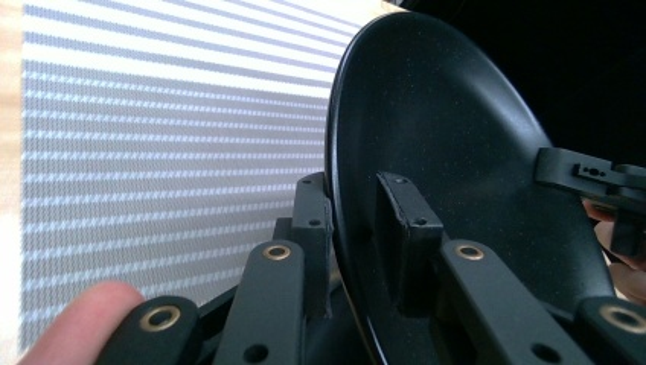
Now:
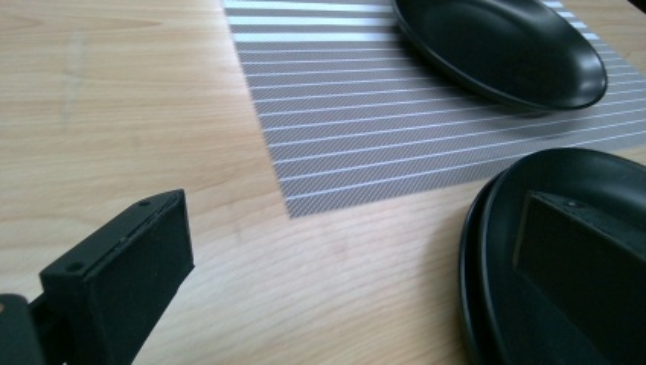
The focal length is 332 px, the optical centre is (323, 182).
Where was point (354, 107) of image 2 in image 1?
[176, 173]
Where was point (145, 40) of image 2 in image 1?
out of view
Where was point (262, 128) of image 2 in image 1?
[15, 199]
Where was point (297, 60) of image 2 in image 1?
[114, 98]
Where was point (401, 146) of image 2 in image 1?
[224, 231]
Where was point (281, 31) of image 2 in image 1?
[102, 52]
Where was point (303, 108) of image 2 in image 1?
[98, 171]
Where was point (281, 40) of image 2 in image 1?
[97, 66]
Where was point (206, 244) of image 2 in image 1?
out of view
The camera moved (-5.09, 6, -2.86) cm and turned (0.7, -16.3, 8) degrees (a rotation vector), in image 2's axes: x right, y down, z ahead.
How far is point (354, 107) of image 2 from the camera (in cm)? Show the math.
Match in image 1: (176, 173)
Lens distortion: small
Without the rotation = (176, 173) rotated by (-0.7, 16.3, -8) degrees = (279, 190)
Parallax in y = 190 - 107 = 83 px
Pixels from centre = 190 - 182 = 8 px
Depth = (focal length * move down - pixels from centre * move ahead) / parallax = (332 * 6 - 8 * (-2.86)) / 83 = (1992 - (-22.88)) / 83 = 2014.88 / 83 = 24.3 cm
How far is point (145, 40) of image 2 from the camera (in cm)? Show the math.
Match in image 1: out of view, so can't triangulate
Depth by eye ~ 22.8 cm
